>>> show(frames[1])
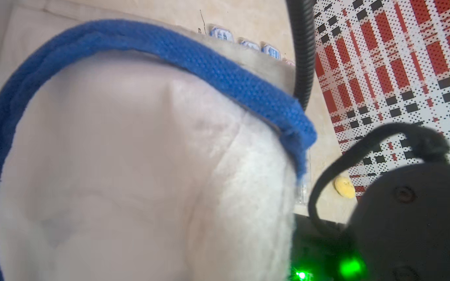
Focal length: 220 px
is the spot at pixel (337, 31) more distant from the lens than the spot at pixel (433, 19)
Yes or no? Yes.
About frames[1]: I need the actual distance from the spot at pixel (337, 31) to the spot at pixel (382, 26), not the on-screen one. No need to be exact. Just about 11 cm.
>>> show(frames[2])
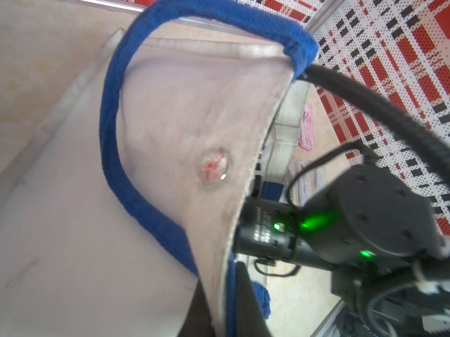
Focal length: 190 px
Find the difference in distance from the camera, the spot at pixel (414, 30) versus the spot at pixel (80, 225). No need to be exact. Estimated 26 cm.
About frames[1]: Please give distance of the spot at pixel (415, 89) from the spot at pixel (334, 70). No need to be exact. ~20 cm
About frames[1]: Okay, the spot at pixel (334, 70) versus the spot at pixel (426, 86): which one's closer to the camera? The spot at pixel (426, 86) is closer to the camera.
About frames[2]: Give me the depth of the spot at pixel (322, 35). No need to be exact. Somewhere near 70 cm.
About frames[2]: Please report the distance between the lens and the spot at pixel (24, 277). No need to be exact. Approximately 22 cm.
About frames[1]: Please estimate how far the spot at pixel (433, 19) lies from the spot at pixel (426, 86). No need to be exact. Estimated: 14 cm.
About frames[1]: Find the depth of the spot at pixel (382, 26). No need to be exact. About 61 cm from the camera.
